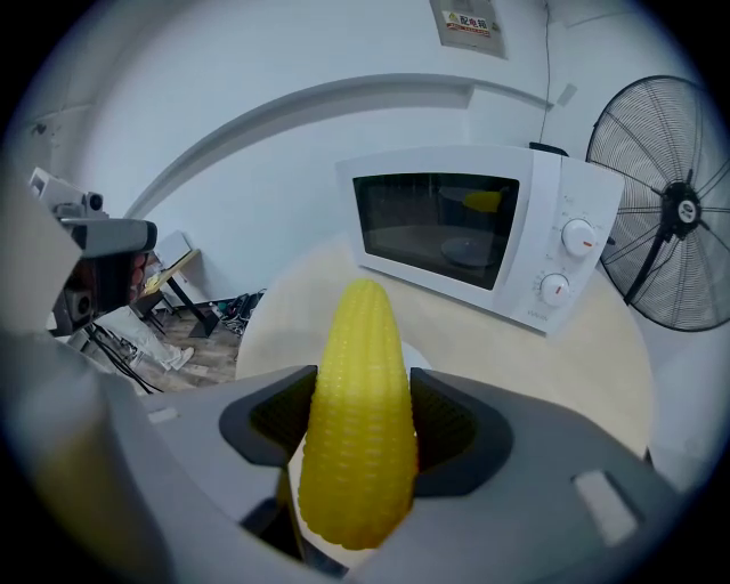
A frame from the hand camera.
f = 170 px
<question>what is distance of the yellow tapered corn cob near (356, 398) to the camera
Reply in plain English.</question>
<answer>The camera is 6.8 cm from the yellow tapered corn cob near (356, 398).</answer>
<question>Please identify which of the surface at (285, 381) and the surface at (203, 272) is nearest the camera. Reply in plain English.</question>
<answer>That would be the surface at (285, 381).</answer>
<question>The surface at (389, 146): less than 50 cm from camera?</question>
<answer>No</answer>
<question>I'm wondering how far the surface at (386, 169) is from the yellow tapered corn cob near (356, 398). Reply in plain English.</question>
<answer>Best guess: 29.8 cm.</answer>
